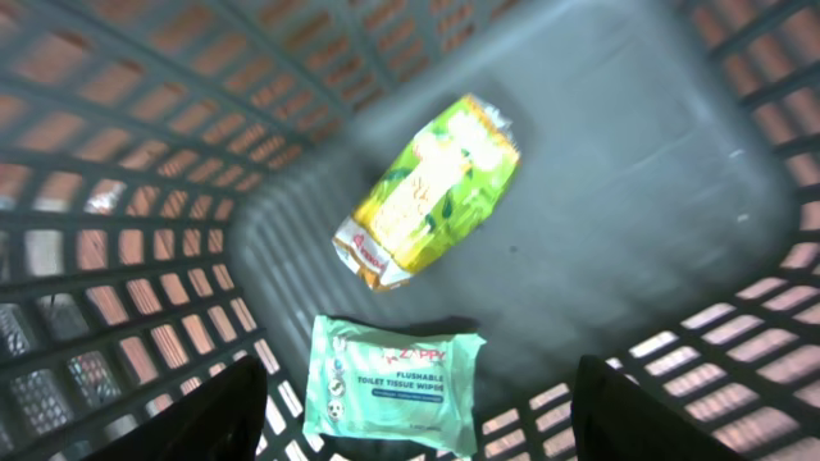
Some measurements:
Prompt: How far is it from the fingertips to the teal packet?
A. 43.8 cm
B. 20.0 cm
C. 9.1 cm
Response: B

